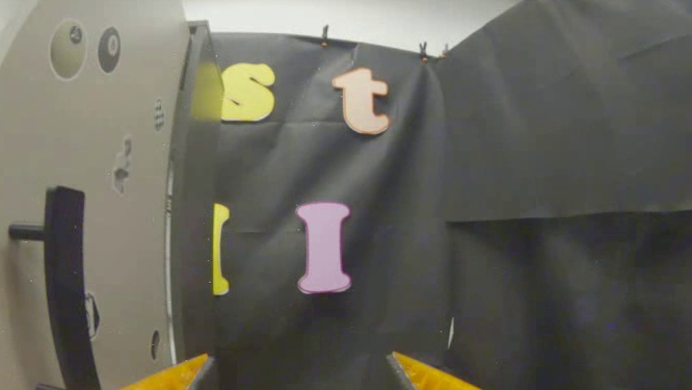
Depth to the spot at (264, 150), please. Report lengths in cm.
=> 101.4 cm
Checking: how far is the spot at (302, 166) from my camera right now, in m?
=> 1.016 m
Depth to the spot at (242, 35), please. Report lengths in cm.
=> 105.9 cm
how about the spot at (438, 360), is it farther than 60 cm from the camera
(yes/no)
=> yes
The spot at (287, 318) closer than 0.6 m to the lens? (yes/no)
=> no
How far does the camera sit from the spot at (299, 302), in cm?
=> 94.3 cm
